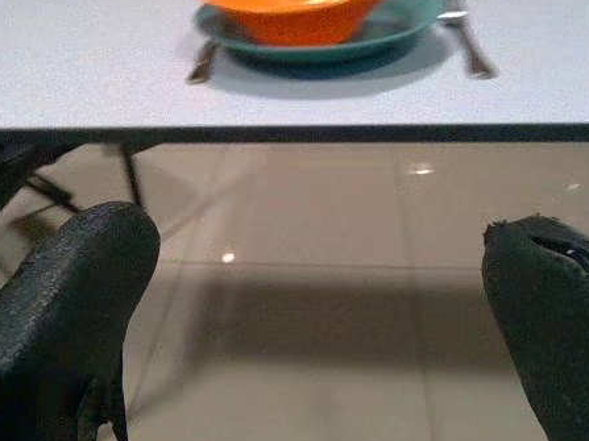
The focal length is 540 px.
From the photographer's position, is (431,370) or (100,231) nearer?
(100,231)

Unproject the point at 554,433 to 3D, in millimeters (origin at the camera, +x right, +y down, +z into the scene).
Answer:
(37, 31, 80)

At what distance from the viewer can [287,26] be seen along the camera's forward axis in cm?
41.4

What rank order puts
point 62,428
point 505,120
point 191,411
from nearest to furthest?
point 62,428
point 505,120
point 191,411

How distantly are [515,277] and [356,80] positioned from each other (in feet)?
1.167

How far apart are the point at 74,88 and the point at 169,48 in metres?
0.102

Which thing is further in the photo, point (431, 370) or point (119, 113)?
point (431, 370)

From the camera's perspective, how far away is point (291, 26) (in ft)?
1.356

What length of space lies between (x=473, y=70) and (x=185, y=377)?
76.4cm

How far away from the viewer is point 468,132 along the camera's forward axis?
0.368 m

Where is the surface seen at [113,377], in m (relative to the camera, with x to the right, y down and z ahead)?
(-0.028, 0.024, 0.083)

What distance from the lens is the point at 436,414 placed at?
0.913 m

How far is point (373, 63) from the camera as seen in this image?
446 millimetres

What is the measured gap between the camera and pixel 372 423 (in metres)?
0.905

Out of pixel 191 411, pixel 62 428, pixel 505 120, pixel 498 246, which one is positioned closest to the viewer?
pixel 62 428

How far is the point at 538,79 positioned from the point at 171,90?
0.285 meters

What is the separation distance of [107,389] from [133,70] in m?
0.436

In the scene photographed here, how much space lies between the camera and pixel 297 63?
44.0 cm

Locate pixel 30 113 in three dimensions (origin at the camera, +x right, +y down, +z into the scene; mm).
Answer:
(-210, -85, 413)

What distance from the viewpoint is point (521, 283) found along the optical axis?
3.46 inches

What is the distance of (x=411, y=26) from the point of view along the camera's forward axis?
451 mm

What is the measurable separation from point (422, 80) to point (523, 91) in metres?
0.073

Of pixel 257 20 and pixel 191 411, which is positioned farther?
pixel 191 411
